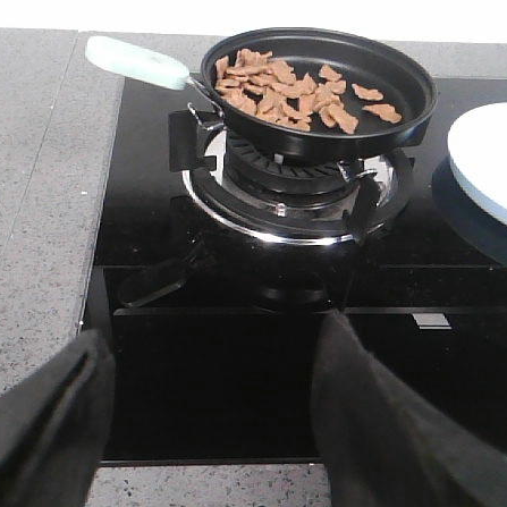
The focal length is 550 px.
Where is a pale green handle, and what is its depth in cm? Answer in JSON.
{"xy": [113, 56], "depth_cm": 32.8}
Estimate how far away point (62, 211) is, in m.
0.410
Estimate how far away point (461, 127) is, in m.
0.467
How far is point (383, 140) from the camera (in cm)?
34.2
